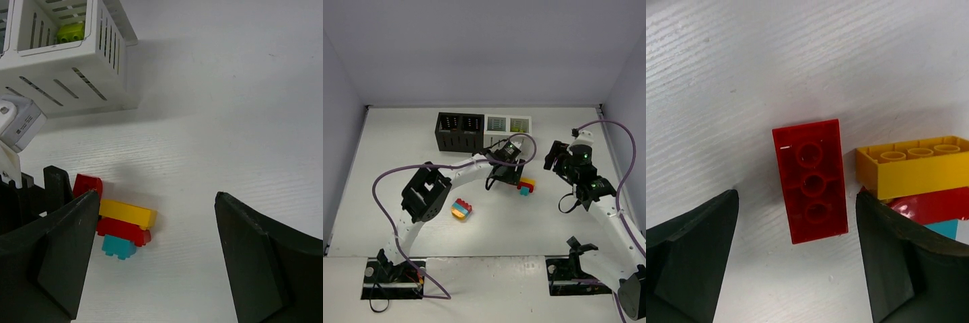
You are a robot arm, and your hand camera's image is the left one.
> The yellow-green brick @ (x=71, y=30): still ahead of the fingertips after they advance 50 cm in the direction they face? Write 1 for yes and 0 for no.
0
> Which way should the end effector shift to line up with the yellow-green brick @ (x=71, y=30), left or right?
Left
